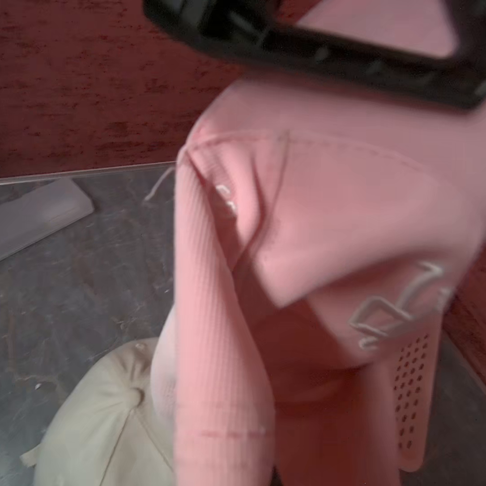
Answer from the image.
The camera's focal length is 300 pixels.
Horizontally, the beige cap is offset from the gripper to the left.
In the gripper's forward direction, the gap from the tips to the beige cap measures 7 centimeters.
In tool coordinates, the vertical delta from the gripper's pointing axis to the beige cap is 13 centimeters down.
